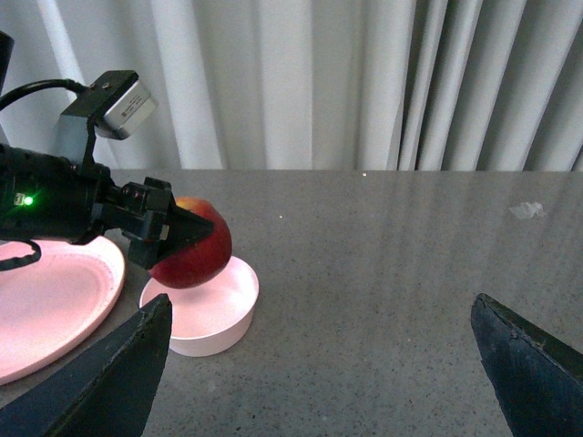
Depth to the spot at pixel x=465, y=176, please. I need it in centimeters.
About 69.7 cm
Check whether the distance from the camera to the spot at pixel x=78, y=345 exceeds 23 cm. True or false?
True
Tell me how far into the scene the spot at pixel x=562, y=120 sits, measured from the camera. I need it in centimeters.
About 64.1 cm
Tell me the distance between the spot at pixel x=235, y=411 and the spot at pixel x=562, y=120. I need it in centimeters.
About 71.4 cm
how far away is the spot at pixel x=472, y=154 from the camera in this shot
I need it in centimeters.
About 67.4 cm
